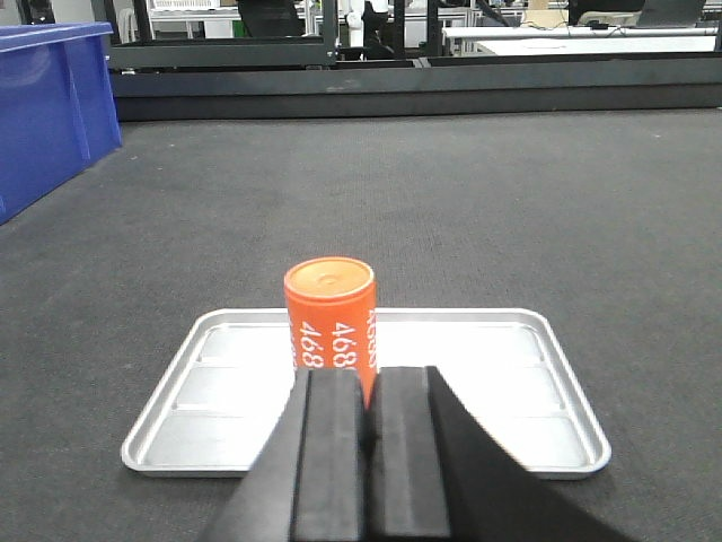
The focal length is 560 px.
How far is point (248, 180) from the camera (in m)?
0.685
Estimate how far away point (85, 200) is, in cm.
62.9
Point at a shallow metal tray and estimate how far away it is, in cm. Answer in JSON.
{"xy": [480, 378], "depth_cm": 33.1}
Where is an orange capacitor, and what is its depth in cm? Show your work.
Position in the image: (331, 314)
Endpoints: (290, 331), (375, 331)
Size in pixels = 375 - 290 = 85 px
Physical size ≈ 4.3 cm
Depth = focal length * physical size / size in pixels = 560 * 4.3 / 85 = 28.3 cm
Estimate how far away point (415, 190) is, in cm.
63.3
